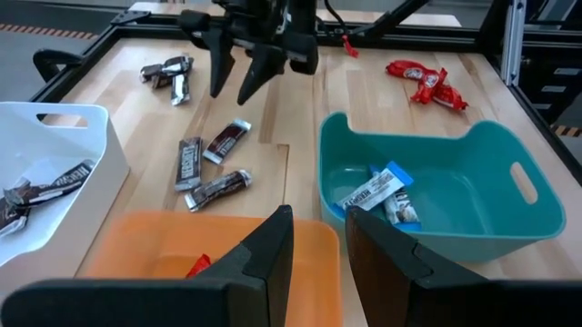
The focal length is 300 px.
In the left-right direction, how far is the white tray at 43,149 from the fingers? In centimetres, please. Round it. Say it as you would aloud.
thirty-one centimetres left

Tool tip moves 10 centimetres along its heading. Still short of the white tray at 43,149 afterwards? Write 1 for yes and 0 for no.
1

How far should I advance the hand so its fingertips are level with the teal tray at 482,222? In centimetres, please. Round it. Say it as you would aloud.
eighteen centimetres

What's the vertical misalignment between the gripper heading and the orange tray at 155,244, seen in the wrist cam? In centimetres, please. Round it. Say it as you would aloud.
eleven centimetres down

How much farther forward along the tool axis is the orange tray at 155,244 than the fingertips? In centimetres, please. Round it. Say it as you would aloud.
fourteen centimetres

